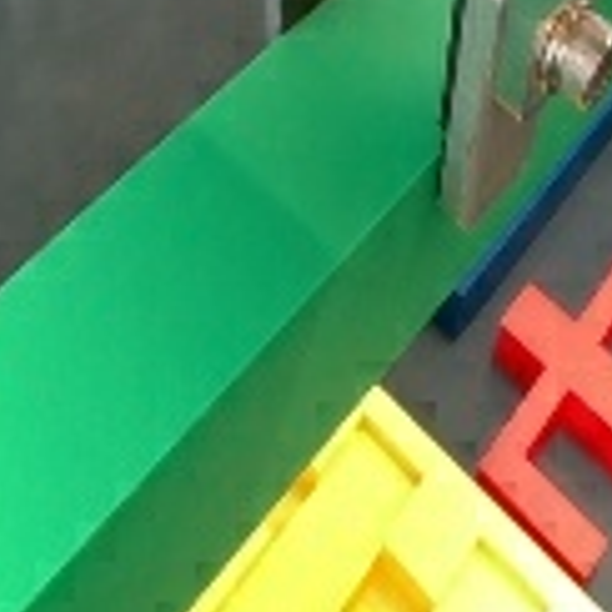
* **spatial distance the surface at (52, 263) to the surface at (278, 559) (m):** 0.26
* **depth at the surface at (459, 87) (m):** 0.14
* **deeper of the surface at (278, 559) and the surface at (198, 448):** surface at (278, 559)
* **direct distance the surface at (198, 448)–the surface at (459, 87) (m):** 0.07
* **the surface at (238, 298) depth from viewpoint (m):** 0.14
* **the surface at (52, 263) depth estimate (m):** 0.15
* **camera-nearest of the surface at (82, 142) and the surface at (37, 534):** surface at (37, 534)
